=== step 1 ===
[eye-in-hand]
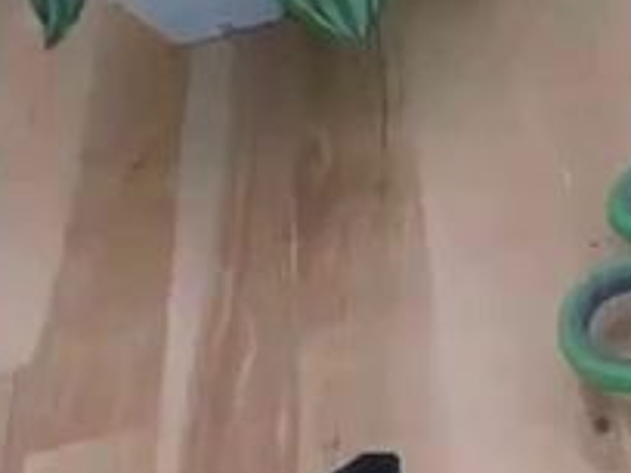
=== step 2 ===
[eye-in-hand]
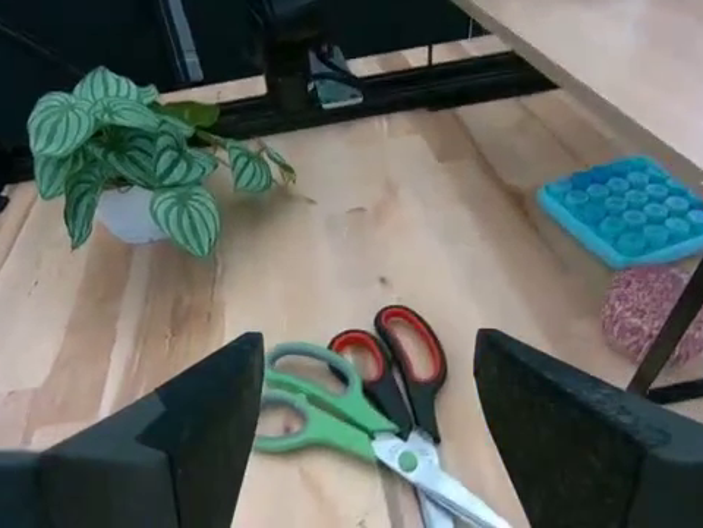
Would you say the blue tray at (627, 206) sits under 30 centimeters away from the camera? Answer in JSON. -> {"result": false}
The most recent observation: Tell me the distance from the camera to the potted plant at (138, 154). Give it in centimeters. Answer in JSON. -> {"result_cm": 36.2}
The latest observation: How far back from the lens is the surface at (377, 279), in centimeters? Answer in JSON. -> {"result_cm": 38.5}
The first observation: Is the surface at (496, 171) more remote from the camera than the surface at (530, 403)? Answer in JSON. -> {"result": true}
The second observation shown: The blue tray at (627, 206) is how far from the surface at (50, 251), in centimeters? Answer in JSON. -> {"result_cm": 51.7}
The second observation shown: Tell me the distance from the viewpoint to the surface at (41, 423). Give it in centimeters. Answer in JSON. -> {"result_cm": 31.0}
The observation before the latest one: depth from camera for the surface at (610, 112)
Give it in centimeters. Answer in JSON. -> {"result_cm": 32.3}
